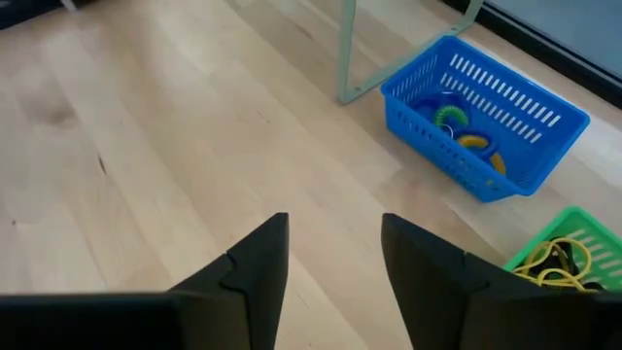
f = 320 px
Question: Tell me how to nudge the arm so it's aiming right at the green basket at <559, 255>.
Answer: 17.3 centimeters right / 8.1 centimeters down

Question: Which way is the blue basket at <487, 116>, left or right of the gripper jaws?
Answer: right

Question: remaining fingertip advance to the blue basket at <487, 116>?
Answer: around 24.4 centimeters

